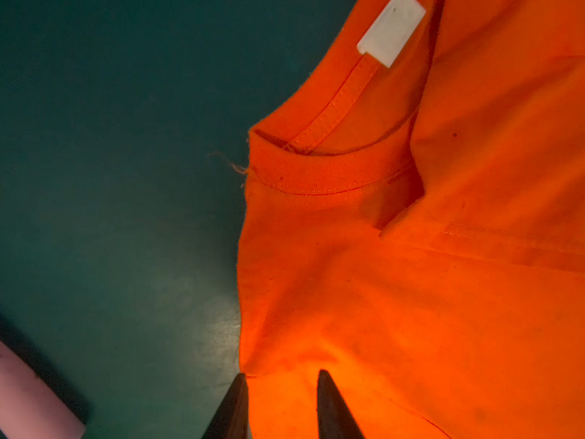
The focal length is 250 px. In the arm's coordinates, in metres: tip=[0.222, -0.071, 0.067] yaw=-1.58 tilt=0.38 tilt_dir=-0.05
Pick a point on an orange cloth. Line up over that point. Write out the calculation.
Orange cloth: pixel (459, 300)
Where the gripper would land: (278, 315)
Offset right in the picture ~ 0.108 m
Offset up in the picture ~ 0.008 m
Picture right, in the arm's axes = (cos(yaw), sin(yaw)) = (cos(-1.58), sin(-1.58)) = (-0.009, -1.000)
Picture up, in the arm's axes = (-sin(yaw), cos(yaw)) = (1.000, -0.009)
Move = offset right * picture right + offset up * picture up = 0.108 * (-0.009, -1.000) + 0.008 * (1.000, -0.009) = (0.007, -0.108) m
Goal = tip + move = (0.222, -0.071) + (0.007, -0.108) = (0.229, -0.179) m
Length of the move = sqrt(0.007**2 + (-0.108)**2) = 0.108 m
Already lined up (within 0.02 m)? 0.108 >= 0.02, so no
